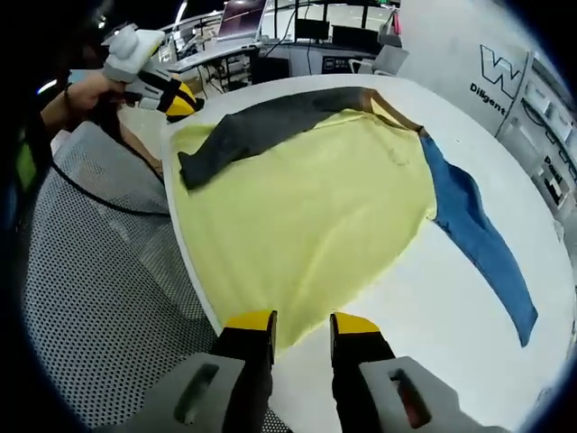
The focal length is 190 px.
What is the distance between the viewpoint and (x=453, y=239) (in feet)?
0.576

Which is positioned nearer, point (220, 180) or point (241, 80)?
point (220, 180)

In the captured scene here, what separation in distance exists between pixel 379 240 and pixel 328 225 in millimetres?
52

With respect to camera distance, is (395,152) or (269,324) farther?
(395,152)

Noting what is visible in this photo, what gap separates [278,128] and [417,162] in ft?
0.719

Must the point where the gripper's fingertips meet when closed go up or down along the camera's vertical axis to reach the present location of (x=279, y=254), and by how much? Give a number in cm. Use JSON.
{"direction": "up", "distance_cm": 3.0}

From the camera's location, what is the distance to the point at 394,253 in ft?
0.544

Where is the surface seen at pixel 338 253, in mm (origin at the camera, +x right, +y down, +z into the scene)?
(35, 24, 167)

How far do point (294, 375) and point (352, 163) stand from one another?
0.237m

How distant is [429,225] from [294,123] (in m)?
0.242

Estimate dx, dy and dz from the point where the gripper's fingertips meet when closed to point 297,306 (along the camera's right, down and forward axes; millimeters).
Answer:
(-13, 9, 15)

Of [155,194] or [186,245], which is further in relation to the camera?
[155,194]

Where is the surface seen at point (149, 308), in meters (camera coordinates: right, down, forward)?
(-0.134, 0.074, 0.118)

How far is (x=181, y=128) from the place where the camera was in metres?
0.300

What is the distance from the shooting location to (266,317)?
0.093 m

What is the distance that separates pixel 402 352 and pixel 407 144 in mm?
297

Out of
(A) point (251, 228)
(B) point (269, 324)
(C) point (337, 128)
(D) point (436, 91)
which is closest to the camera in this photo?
(B) point (269, 324)

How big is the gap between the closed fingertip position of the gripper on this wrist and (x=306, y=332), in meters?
0.028

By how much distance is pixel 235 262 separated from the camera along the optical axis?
6.34 inches

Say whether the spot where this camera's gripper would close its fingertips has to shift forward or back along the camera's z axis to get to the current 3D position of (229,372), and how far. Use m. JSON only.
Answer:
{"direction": "back", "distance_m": 0.078}

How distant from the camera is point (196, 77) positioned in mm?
2319

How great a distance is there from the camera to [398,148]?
25.4 centimetres

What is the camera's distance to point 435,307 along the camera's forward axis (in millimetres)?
137

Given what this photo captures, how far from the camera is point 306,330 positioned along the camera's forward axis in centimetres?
13.2

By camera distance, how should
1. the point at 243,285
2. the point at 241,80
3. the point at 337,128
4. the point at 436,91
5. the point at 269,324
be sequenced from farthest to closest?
the point at 241,80 > the point at 436,91 > the point at 337,128 > the point at 243,285 > the point at 269,324

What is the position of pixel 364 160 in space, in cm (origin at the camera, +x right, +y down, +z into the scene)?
(8.7, -8.8, 23.5)

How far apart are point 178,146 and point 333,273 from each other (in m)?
0.315
